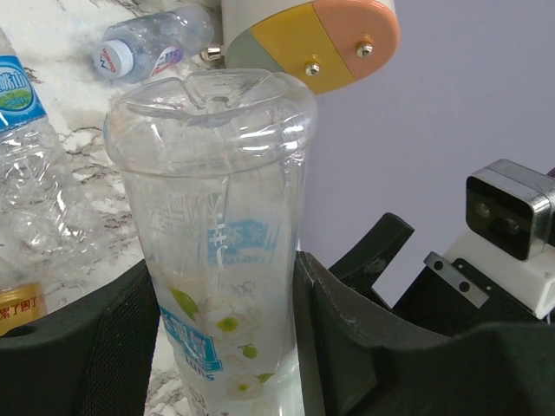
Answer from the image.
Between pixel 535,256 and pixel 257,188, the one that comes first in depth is pixel 257,188.
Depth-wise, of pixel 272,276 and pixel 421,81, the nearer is pixel 272,276.
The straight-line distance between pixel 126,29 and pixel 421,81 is 586 mm.
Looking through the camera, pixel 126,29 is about 340 mm away.
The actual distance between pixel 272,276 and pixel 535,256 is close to 161 mm.
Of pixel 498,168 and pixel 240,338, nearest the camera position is pixel 240,338.
